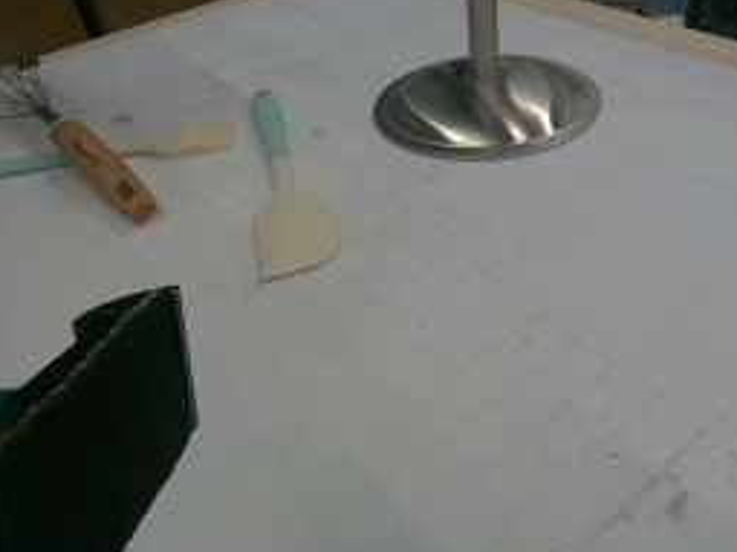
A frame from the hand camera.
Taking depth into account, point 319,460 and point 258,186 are 19 cm apart.
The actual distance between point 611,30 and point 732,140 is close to 18 cm.
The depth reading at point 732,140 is 33 cm.
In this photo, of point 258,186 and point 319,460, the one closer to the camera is point 319,460.
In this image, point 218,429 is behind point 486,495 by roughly 4 cm.
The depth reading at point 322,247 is 32 cm.
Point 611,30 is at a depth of 47 cm.
